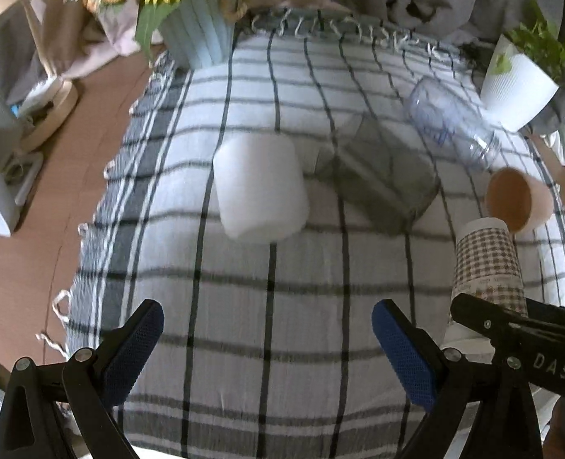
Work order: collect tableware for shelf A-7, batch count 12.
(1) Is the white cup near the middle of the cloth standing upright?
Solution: No, it's on its side.
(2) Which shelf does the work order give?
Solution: Shelf A-7.
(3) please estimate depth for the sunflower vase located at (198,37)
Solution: ~259 millimeters
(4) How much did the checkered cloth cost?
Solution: I can't tell its price from the photo.
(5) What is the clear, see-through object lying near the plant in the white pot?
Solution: A clear cup or glass.
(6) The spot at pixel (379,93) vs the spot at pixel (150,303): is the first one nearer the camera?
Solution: No
